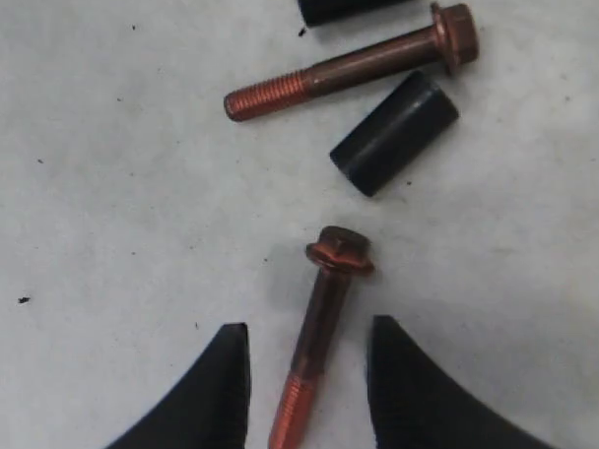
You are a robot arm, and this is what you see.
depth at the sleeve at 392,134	13 centimetres
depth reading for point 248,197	15 centimetres
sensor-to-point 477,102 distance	14 centimetres
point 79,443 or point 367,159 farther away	Point 79,443
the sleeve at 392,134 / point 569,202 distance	5 centimetres
